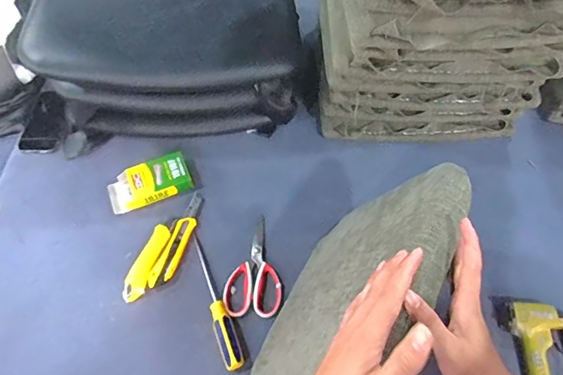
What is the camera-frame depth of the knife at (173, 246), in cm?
85.5
